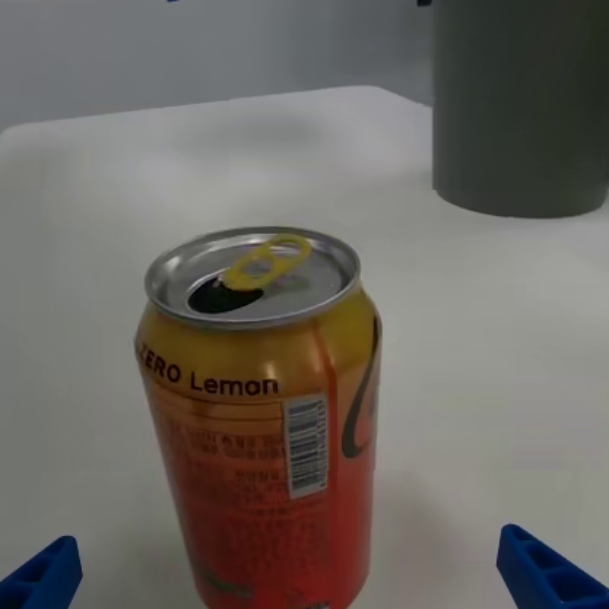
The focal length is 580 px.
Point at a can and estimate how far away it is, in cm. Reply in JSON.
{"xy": [262, 381], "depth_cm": 12.9}
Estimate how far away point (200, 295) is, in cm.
14.0
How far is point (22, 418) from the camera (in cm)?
29.1
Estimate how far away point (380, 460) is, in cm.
26.0
